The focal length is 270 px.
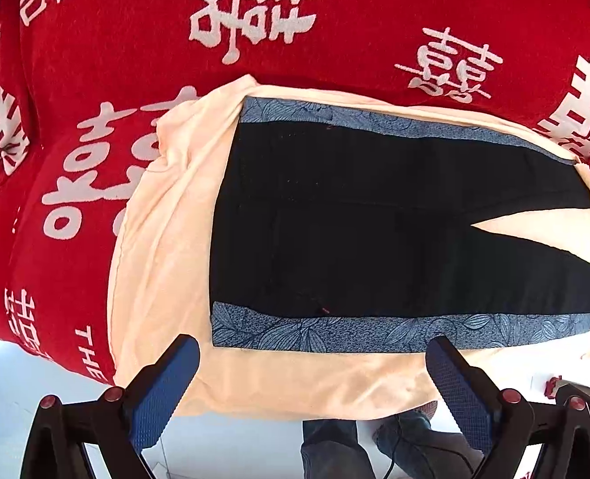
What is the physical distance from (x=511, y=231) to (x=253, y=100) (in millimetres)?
480

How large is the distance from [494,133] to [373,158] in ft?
0.979

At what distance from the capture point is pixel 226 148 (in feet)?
1.234

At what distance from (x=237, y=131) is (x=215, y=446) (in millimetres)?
936

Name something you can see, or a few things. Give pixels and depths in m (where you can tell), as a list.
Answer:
- red cover (353,28)
- peach cloth (167,240): 0.332 m

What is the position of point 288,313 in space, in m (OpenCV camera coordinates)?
(-0.008, 0.086, 0.311)

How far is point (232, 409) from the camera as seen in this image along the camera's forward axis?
0.314 m

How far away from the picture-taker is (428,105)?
0.436 m

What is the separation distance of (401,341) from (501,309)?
17.3cm

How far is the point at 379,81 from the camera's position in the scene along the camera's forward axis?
0.421m

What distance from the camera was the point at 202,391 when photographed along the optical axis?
307 millimetres

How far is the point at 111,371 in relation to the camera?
1.030 feet

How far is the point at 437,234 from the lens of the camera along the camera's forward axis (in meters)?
0.348

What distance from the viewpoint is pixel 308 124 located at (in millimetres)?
391

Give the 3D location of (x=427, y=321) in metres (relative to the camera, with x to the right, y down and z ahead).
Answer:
(0.170, 0.104, 0.311)
